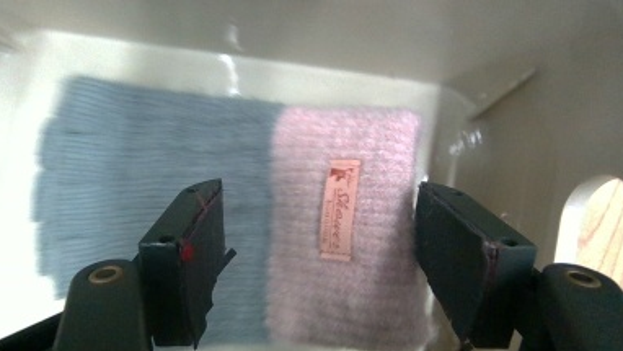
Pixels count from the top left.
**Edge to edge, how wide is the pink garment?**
0.042 m

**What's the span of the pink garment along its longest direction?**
0.079 m

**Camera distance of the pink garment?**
0.097 m

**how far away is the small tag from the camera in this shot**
0.102 m

